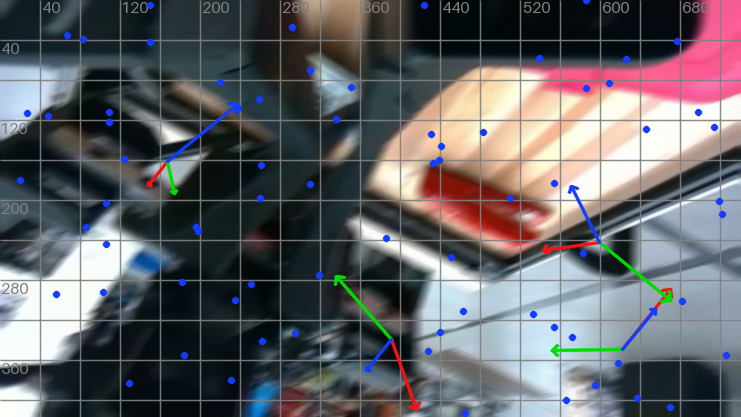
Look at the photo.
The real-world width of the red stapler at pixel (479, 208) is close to 7 cm.
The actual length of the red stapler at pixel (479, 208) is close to 17 cm.
